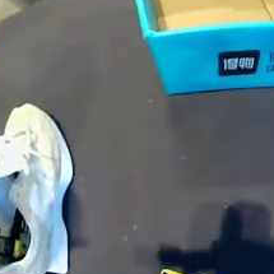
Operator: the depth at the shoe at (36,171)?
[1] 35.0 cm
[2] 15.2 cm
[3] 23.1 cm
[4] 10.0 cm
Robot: 1
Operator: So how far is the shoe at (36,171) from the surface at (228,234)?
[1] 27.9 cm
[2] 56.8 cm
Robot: 1
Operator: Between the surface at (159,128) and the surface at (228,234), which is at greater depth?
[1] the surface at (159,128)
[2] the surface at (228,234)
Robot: 1
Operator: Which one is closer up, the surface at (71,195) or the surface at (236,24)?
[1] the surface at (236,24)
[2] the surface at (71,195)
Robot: 1
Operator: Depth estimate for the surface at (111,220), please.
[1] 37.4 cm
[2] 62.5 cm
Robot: 1
